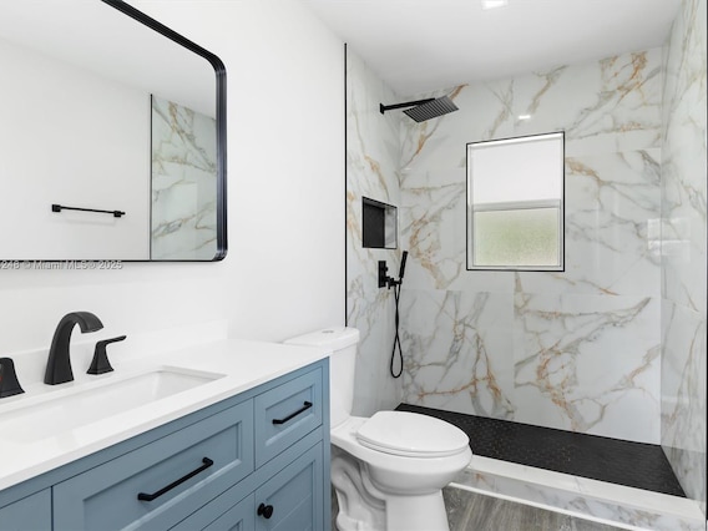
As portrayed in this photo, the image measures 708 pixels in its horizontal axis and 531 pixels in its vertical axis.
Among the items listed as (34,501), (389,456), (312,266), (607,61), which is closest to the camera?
(34,501)

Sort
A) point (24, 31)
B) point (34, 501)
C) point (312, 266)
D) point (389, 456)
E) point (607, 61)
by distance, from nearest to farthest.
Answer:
point (34, 501) → point (24, 31) → point (389, 456) → point (312, 266) → point (607, 61)

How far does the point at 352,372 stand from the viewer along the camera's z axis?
6.58 ft

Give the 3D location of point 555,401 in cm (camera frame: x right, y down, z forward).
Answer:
(132, 90, 283)

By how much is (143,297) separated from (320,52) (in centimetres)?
160

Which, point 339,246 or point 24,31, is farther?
point 339,246

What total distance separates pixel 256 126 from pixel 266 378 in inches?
43.2

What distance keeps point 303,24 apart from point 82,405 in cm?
190

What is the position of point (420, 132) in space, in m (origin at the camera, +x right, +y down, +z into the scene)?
(0.50, -0.99, 3.23)

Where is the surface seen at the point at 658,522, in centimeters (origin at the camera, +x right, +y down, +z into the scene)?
(135, 114, 190)

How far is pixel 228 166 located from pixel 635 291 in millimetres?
2465

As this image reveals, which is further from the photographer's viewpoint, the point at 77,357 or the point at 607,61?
the point at 607,61

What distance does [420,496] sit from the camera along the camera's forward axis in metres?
1.73

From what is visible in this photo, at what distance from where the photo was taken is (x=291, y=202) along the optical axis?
6.62 ft

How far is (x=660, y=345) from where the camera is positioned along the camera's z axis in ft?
8.48

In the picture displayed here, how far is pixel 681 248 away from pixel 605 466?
1.21 m

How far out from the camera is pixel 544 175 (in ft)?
9.58

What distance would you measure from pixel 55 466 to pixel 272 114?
1.56 metres

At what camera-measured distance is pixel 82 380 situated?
1111mm

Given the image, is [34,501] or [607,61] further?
[607,61]

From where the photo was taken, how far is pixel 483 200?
3.11 meters

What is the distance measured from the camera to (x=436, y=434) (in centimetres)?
178

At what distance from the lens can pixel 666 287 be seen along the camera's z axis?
245 cm
